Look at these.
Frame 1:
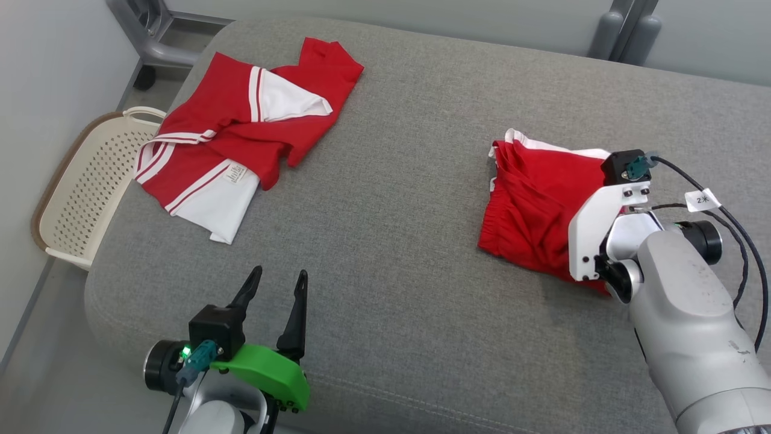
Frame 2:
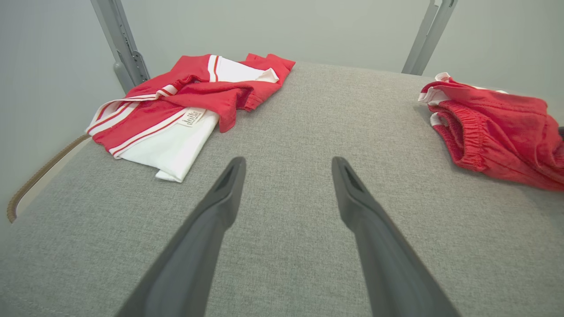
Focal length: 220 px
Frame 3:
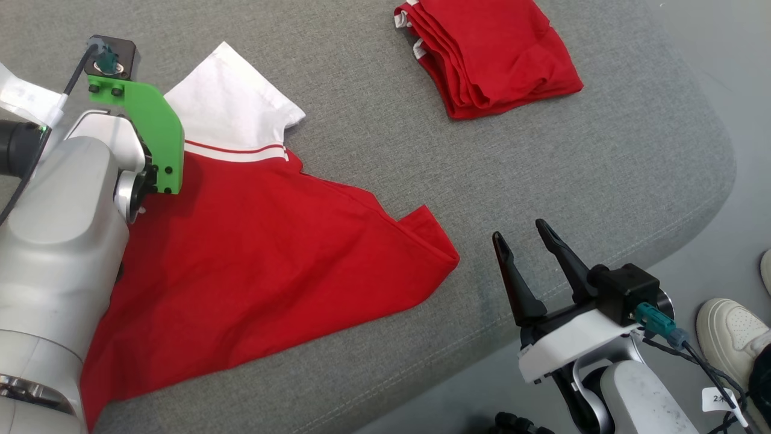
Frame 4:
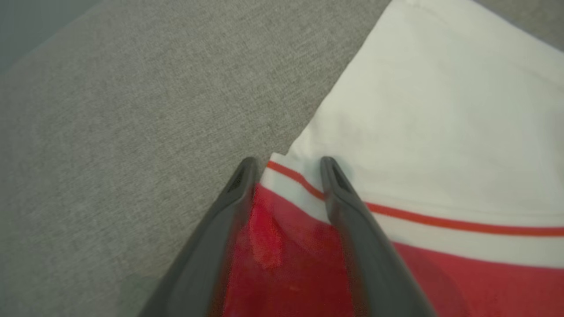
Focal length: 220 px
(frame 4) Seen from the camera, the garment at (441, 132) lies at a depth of 9 cm.
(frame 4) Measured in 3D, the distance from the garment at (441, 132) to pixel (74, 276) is 19 cm.
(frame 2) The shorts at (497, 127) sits 22 cm from the camera.
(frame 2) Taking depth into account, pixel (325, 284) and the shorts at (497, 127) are 24 cm apart.
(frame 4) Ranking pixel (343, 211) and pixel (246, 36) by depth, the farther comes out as pixel (246, 36).
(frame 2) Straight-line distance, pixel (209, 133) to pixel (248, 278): 16 cm.
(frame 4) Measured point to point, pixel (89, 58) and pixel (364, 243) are 18 cm apart.
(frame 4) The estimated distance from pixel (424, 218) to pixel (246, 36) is 12 cm.
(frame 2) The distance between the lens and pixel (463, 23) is 62 cm.
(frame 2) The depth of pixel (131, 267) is 17 cm.
